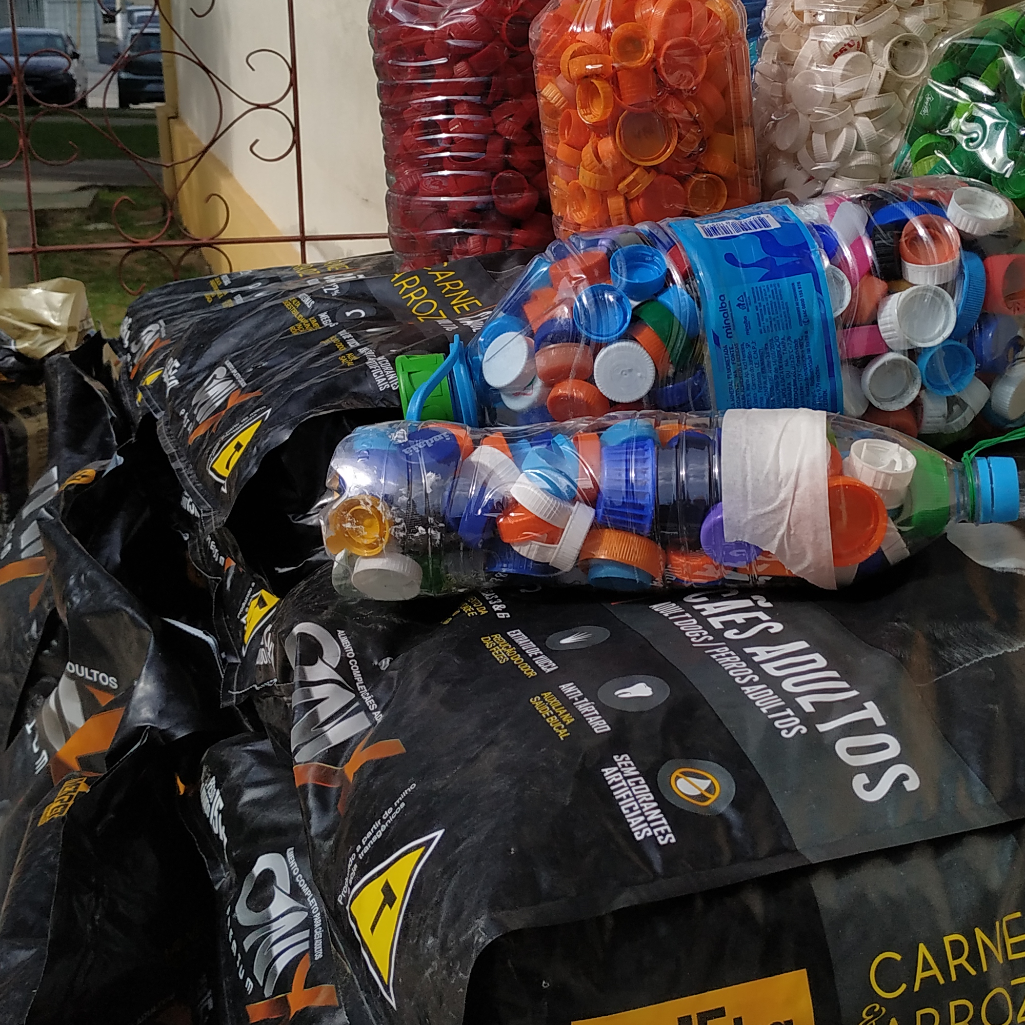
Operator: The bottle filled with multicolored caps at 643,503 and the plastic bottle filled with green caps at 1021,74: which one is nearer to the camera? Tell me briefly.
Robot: The bottle filled with multicolored caps.
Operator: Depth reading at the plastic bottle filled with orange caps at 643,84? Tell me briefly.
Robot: 1.054 m or so.
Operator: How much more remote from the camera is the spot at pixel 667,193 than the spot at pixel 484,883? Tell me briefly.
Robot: Approximately 0.428 m.
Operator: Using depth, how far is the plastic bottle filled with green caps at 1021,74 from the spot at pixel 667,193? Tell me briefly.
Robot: Roughly 0.228 m in a straight line.
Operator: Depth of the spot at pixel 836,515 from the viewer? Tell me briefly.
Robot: 0.799 m.
